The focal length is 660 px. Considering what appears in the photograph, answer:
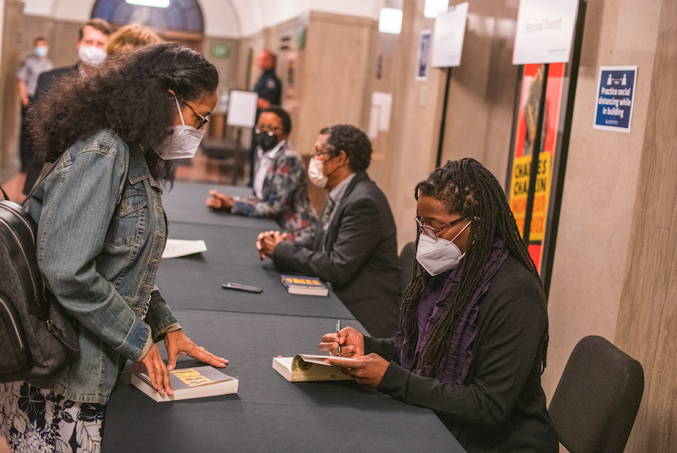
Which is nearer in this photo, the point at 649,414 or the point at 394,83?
the point at 649,414

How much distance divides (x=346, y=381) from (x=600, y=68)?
216cm

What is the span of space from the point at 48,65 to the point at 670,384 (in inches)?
434

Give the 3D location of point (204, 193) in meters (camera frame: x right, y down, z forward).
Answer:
(-1.19, -0.29, 5.89)

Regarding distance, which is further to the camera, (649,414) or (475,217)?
(649,414)

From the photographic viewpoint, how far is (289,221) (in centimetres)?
475

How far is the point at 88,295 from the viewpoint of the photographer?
1.50m

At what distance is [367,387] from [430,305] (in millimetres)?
360

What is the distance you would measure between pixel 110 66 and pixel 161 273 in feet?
4.98

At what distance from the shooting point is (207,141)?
1403 centimetres

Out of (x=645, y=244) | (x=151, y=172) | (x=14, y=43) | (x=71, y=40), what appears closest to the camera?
(x=151, y=172)

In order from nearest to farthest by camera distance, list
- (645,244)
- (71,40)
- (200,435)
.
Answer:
(200,435) → (645,244) → (71,40)

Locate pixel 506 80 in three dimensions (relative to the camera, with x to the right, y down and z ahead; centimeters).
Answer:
(132, -115, 520)

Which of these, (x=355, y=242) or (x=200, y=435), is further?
(x=355, y=242)

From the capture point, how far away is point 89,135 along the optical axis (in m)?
1.55

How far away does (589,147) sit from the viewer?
10.7 feet

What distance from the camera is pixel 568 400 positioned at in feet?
6.95

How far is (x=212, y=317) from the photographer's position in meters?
2.43

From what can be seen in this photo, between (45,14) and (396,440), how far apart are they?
1601cm

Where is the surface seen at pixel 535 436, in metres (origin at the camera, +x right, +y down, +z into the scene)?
(0.54, 0.57, 1.80)

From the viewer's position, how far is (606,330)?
9.80ft

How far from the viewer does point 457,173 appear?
1.97 m

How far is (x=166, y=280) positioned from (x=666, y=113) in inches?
83.9
